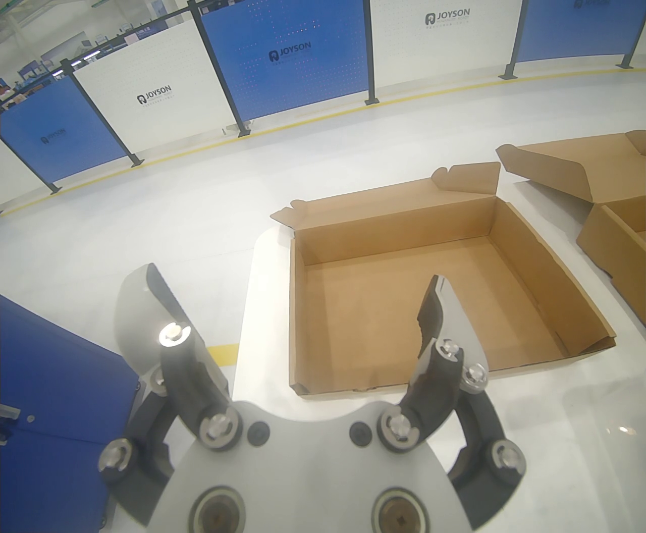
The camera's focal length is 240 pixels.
Q1. Find the depth of the surface at <84, 89>. Use a full sentence.
A1. Along the camera's viewing axis, the surface at <84, 89> is 2.40 m out.

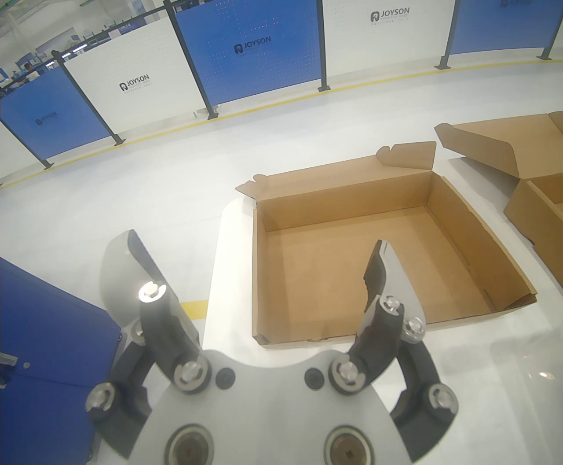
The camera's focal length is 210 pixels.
Q2. Find the depth of the surface at <198, 110>. Use a full sentence.
A2. Along the camera's viewing axis, the surface at <198, 110> is 2.96 m out.

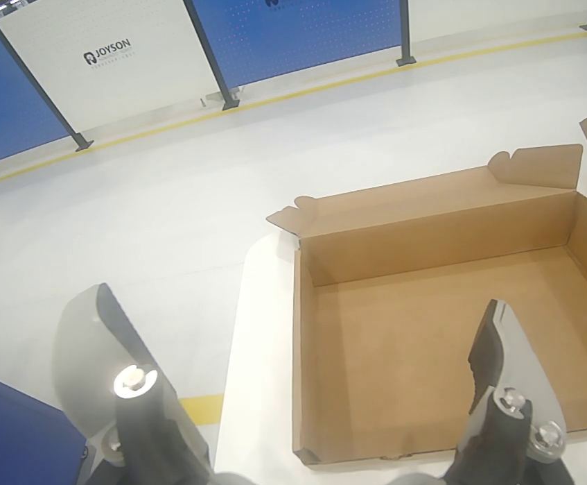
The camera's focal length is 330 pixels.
Q3. Find the depth of the surface at <432, 375>. Use a full sentence.
A3. Along the camera's viewing axis, the surface at <432, 375> is 0.29 m out.

